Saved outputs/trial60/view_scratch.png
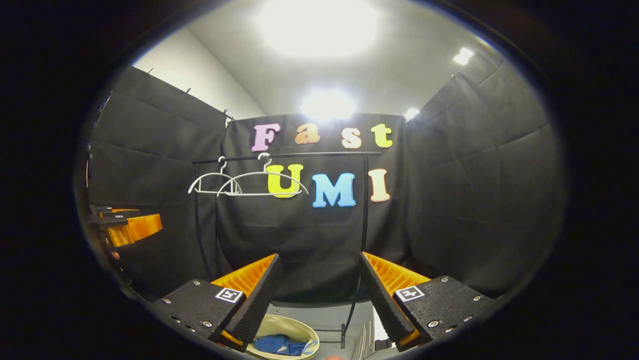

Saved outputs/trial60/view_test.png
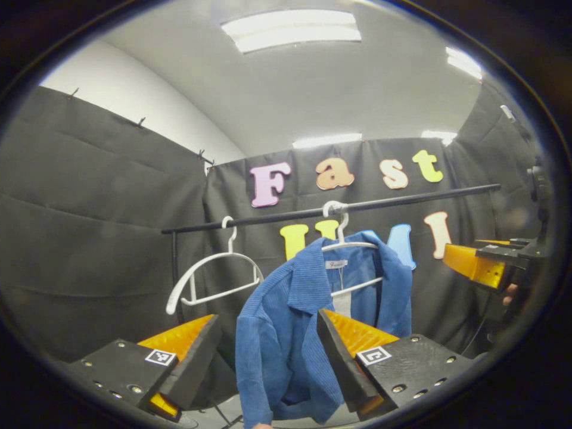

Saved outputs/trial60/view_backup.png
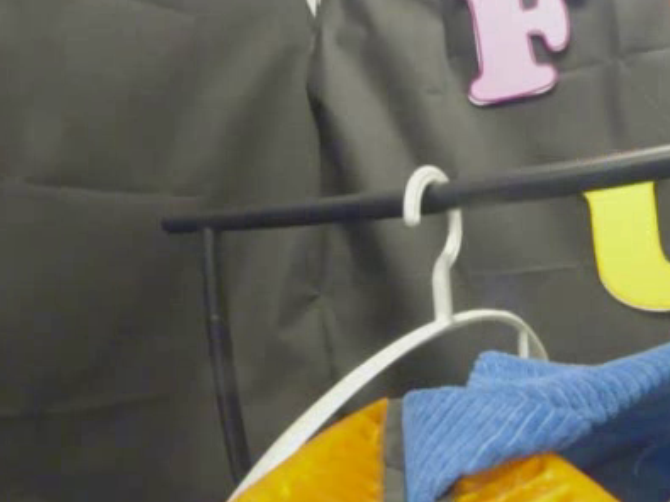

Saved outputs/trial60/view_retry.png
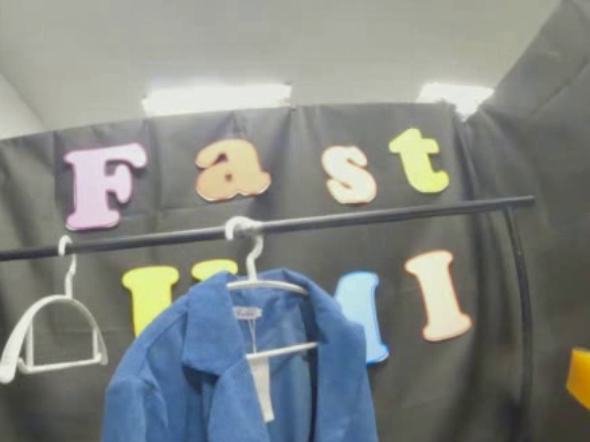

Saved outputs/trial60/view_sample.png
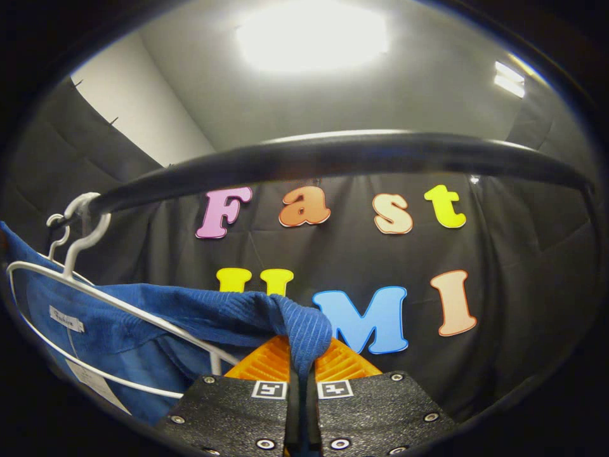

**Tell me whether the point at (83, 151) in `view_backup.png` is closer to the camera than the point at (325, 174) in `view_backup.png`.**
Yes.

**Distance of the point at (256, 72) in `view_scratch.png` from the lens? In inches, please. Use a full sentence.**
The scene depth at the point at (256, 72) in `view_scratch.png` is 77.2 inches.

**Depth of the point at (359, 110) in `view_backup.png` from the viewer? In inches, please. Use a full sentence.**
The point at (359, 110) in `view_backup.png` lies at roughly 47.3 inches from the camera.

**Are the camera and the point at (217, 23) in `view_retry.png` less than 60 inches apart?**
No.

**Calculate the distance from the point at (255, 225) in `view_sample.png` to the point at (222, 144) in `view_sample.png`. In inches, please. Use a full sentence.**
distance from the point at (255, 225) in `view_sample.png` to the point at (222, 144) in `view_sample.png` is roughly 90.6 inches

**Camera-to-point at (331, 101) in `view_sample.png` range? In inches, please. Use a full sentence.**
The range from the camera to the point at (331, 101) in `view_sample.png` is 71.1 inches.

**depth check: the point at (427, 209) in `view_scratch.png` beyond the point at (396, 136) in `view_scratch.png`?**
No.

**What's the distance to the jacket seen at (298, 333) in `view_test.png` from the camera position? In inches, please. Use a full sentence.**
The picture puts the jacket seen at (298, 333) in `view_test.png` at a depth of 11.5 inches.

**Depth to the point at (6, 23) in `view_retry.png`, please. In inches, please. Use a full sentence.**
The point at (6, 23) in `view_retry.png` lies at roughly 83.7 inches from the camera.

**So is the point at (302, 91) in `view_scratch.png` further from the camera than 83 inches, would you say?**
Yes.

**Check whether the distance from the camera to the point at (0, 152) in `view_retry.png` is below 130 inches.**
Yes.

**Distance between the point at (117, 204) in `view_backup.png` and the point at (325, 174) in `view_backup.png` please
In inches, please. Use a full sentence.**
A straight line from the point at (117, 204) in `view_backup.png` to the point at (325, 174) in `view_backup.png` would be 20.4 inches long.

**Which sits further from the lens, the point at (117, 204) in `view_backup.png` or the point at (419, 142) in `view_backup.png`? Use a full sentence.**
Of the two, the point at (419, 142) in `view_backup.png` and the point at (117, 204) in `view_backup.png`, the farther is the point at (419, 142) in `view_backup.png`.

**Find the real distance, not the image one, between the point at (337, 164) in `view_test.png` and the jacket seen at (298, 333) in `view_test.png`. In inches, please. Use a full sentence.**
The distance of the point at (337, 164) in `view_test.png` from the jacket seen at (298, 333) in `view_test.png` is about 50.1 inches.

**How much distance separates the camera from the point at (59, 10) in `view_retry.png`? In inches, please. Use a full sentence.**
From where the picture was taken, the point at (59, 10) in `view_retry.png` is about 86.0 inches away.

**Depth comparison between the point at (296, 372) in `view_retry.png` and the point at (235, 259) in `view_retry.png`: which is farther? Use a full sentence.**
From the camera's viewpoint, the farther of the point at (296, 372) in `view_retry.png` and the point at (235, 259) in `view_retry.png` is the point at (235, 259) in `view_retry.png`.

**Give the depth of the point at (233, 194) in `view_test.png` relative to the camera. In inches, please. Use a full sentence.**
The point at (233, 194) in `view_test.png` has a depth from the camera of 54.6 inches.

